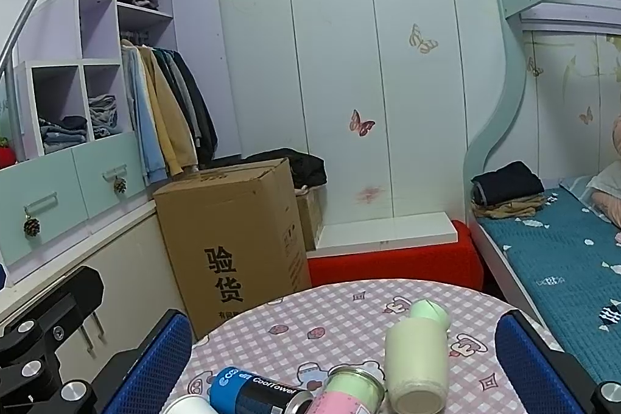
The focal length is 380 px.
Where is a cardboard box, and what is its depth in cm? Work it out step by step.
Pixel: (309, 203)
Endpoints: (309, 251), (310, 188)
Apparent size = √((310 − 309)² + (251 − 188)²) = 63 px
Actual size ≈ 28.7 cm
Depth = focal length × actual size / apparent size = 380 × 28.7 / 63 = 173.1 cm
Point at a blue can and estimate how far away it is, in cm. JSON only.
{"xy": [268, 406], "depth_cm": 34.5}
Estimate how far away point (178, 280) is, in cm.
131.8
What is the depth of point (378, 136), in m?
1.818
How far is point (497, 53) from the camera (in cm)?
163.7
